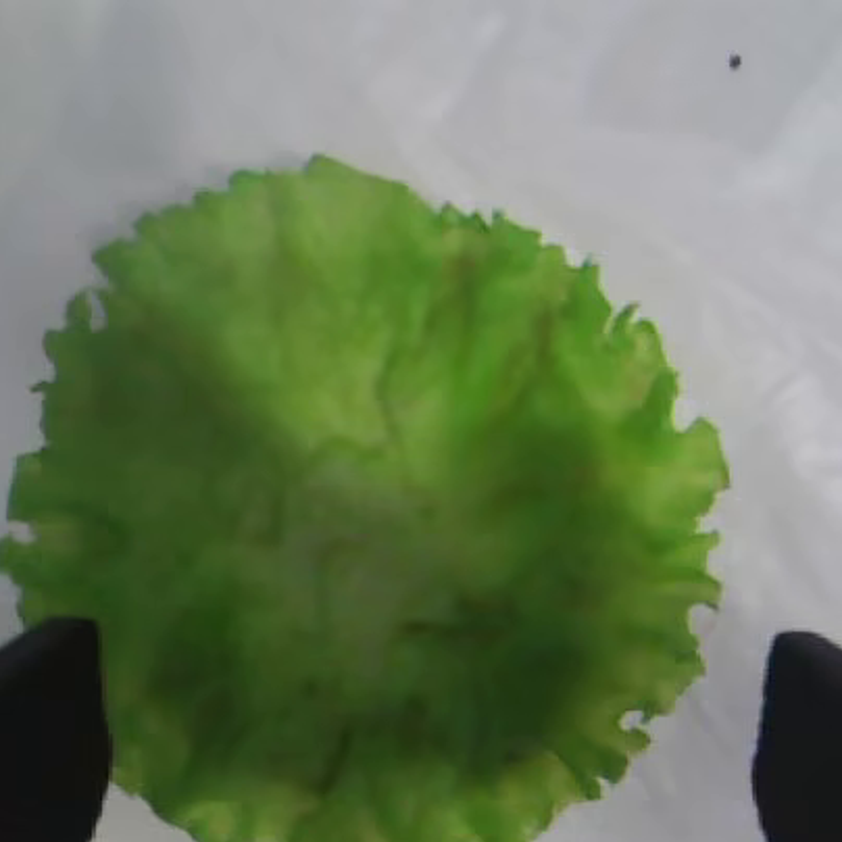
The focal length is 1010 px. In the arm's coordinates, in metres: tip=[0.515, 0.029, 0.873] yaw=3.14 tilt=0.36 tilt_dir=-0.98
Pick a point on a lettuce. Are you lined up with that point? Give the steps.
Lettuce: at (365, 488)
Where the gripper would land: (494, 607)
Offset right in the image ≈ -0.021 m
Offset up in the image ≈ 0.018 m
Image right, in the arm's axes = (cos(yaw), sin(yaw)) = (cos(3.14), sin(3.14)) = (-1.000, 0.002)
Image up, in the arm's axes = (-sin(yaw), cos(yaw)) = (-0.002, -1.000)
Move = offset right · image right + offset up · image up = -0.021 · (-1.000, 0.002) + 0.018 · (-0.002, -1.000) = (0.021, -0.018) m
New position = tip + move = (0.515, 0.029) + (0.021, -0.018) = (0.536, 0.011) m
Distance to move = √(0.021² + (-0.018)²) = 0.028 m
Lined up (within 0.02 m)? 0.028 ≥ 0.02, so no
